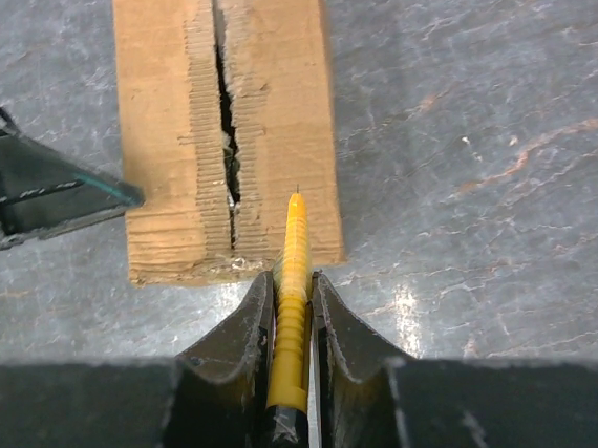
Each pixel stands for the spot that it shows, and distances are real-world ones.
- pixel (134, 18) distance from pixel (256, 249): 19.4 cm
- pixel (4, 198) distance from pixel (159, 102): 11.9 cm
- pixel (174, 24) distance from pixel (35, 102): 32.3 cm
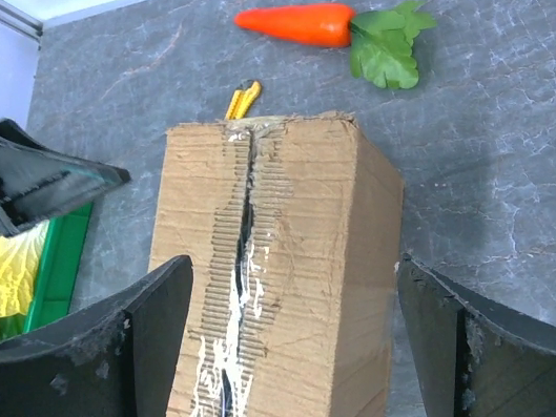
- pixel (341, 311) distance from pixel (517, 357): 17.3 cm
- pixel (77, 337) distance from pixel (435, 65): 41.9 cm
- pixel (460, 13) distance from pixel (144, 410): 44.6 cm
